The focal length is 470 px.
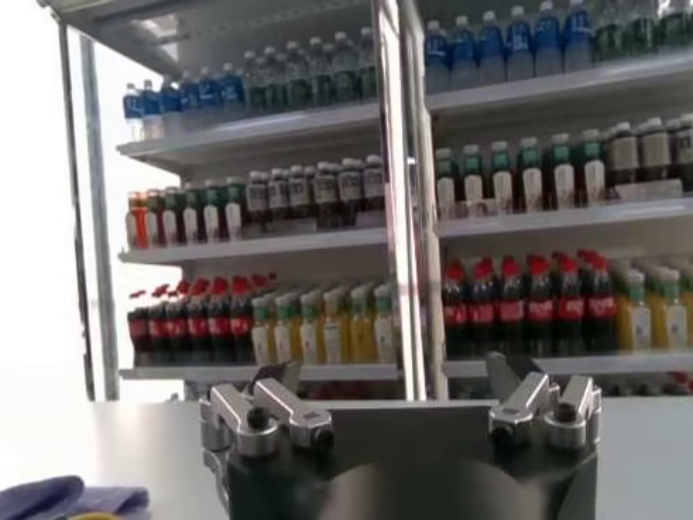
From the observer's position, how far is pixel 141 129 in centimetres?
154.9

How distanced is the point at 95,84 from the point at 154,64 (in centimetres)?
72.1

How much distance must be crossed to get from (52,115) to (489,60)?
215.0 cm

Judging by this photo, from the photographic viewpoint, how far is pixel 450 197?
1.193 metres

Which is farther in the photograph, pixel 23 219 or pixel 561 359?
pixel 23 219

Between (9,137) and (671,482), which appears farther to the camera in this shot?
(9,137)

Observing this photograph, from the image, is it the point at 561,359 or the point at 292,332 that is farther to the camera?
the point at 292,332

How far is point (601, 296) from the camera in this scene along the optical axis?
1049 mm

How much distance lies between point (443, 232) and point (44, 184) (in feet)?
7.031

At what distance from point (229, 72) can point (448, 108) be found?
682 millimetres

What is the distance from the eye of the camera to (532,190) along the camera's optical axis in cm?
112.9

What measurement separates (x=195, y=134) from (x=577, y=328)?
1204 millimetres

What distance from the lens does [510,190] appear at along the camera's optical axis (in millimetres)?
1148

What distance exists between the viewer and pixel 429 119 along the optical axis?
50.05 inches

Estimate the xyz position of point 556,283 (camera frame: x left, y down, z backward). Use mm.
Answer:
(-514, 57, -1101)

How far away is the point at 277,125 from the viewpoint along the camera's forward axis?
136.8 cm

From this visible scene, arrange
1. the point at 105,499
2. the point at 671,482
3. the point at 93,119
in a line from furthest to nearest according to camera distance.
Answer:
the point at 93,119 → the point at 105,499 → the point at 671,482

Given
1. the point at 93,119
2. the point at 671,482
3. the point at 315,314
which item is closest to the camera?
the point at 671,482

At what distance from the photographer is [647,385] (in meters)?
1.190

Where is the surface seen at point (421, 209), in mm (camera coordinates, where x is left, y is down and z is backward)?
(-189, -125, -1161)

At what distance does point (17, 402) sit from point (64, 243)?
86.8 cm

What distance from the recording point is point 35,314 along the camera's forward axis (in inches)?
96.89

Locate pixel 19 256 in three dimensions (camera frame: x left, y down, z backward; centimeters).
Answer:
(163.6, -1.7, -247.7)
